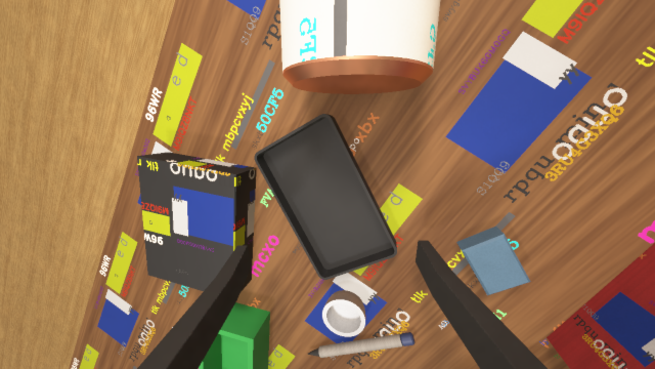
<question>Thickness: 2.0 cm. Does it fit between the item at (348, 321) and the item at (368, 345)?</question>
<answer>No</answer>
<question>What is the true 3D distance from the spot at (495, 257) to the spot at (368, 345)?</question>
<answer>Approx. 10.8 cm</answer>
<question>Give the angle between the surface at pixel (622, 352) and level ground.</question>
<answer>Approx. 90°</answer>
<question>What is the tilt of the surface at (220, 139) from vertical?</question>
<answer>Approx. 90°</answer>
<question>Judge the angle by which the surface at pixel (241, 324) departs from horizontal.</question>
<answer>Approx. 90°</answer>
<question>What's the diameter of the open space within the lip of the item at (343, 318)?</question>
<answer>Approx. 2.5 cm</answer>
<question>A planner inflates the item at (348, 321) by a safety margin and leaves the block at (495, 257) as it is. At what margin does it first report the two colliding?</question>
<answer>Approx. 7.5 cm</answer>
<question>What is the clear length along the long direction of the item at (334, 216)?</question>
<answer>Approx. 9.5 cm</answer>
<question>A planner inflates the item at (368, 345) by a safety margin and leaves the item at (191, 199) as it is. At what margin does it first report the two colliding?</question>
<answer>Approx. 7.5 cm</answer>
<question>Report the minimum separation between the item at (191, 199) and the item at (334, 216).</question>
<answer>Approx. 0.8 cm</answer>
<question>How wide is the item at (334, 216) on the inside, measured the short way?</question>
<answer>Approx. 5.4 cm</answer>
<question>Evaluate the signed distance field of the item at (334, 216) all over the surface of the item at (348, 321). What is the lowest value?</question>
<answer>Approx. 1.6 cm</answer>
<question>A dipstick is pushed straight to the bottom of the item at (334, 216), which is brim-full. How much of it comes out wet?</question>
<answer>Approx. 1.0 cm</answer>
